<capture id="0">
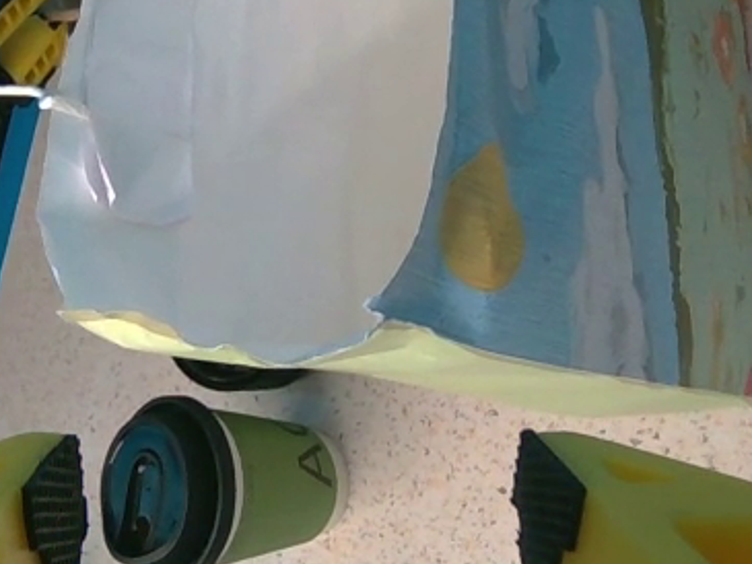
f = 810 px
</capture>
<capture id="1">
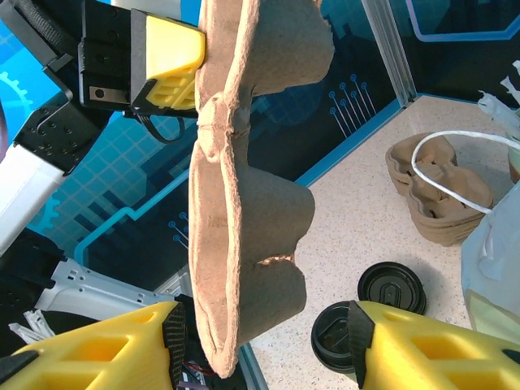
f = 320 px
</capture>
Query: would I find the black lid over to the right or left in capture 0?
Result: Left
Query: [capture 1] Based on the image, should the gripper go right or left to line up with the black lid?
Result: Right
